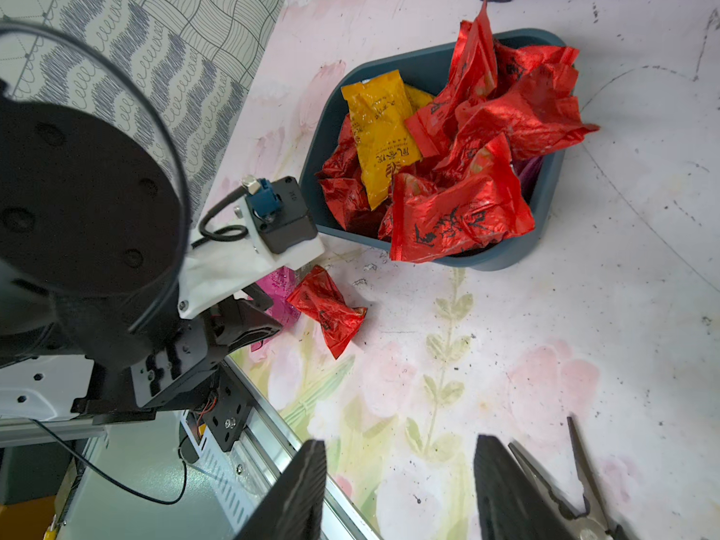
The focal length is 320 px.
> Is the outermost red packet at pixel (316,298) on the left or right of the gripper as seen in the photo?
left
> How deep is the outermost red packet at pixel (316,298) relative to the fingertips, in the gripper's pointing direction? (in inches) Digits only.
8.5
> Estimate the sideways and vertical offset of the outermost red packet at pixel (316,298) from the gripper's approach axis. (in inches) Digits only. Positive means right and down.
[-3.2, 3.1]
